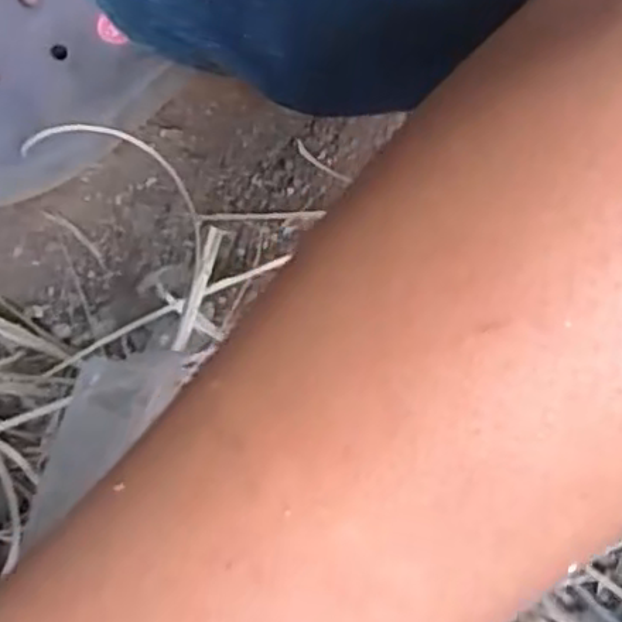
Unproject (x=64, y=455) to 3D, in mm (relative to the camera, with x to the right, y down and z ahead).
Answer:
(-78, 46, 294)

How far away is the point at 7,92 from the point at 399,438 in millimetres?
280

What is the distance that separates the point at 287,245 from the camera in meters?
0.356

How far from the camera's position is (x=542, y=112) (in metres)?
0.103

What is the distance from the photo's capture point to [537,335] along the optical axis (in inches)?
3.89

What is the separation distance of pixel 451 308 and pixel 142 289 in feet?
0.866

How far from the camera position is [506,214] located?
0.101 meters

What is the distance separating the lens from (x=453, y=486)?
108 mm

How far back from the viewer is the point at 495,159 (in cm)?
10.5

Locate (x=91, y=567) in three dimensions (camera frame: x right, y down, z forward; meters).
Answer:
(-0.031, 0.037, 0.132)

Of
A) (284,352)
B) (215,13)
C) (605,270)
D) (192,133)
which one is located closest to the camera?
(605,270)

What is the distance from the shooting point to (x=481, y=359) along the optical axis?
0.336 feet

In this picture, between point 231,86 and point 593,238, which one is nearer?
point 593,238

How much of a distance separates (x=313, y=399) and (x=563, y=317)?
35mm

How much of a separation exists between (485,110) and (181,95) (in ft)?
1.004

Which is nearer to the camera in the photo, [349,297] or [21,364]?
[349,297]

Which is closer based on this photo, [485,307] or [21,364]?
[485,307]

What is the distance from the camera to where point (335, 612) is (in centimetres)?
11.9

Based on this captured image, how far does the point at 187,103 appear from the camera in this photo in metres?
0.395

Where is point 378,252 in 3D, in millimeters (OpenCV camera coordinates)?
(9, -8, 113)

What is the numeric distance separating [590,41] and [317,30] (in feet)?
0.710

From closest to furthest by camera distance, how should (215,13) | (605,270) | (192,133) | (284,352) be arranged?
(605,270) → (284,352) → (215,13) → (192,133)

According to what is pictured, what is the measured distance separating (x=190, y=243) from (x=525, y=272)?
277 millimetres
